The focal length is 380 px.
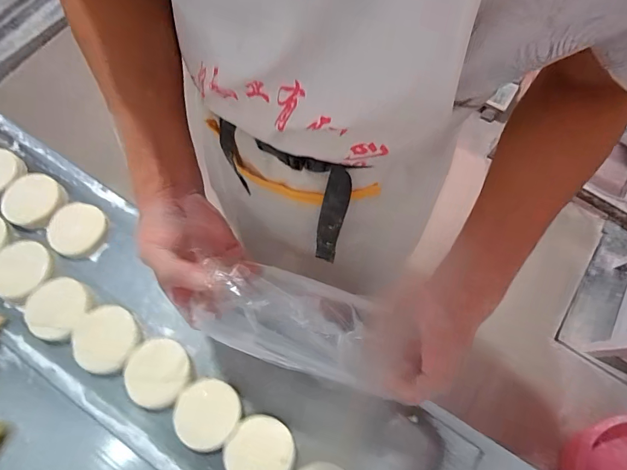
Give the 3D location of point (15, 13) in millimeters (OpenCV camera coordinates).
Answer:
(-1593, -1179, 2178)

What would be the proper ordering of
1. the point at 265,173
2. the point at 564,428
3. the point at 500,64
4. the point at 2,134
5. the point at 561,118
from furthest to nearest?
1. the point at 564,428
2. the point at 2,134
3. the point at 265,173
4. the point at 561,118
5. the point at 500,64

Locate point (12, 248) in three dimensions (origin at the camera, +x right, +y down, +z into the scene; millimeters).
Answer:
(-460, 23, 598)

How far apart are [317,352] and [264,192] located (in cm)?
32.5

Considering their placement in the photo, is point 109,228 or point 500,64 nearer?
point 500,64

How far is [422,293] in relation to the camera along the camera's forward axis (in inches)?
15.00

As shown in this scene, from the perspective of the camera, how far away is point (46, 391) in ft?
1.879

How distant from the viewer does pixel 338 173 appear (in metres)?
0.414

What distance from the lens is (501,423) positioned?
4.543 feet

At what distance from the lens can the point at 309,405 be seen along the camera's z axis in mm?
508

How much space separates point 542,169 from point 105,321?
23.04 inches

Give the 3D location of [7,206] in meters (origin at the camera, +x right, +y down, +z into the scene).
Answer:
(-0.486, -0.042, 0.628)

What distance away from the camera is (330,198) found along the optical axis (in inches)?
17.08

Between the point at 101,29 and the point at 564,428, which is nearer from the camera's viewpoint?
the point at 101,29

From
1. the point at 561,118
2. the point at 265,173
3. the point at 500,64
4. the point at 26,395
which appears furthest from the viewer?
the point at 26,395

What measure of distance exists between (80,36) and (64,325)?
1.236ft

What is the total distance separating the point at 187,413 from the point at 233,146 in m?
0.353

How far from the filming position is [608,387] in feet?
4.382

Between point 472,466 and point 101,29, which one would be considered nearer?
point 101,29

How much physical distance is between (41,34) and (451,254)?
2740 mm

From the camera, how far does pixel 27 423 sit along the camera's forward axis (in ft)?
1.808

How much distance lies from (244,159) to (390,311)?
25.4 cm

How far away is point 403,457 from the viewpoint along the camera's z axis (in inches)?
19.50
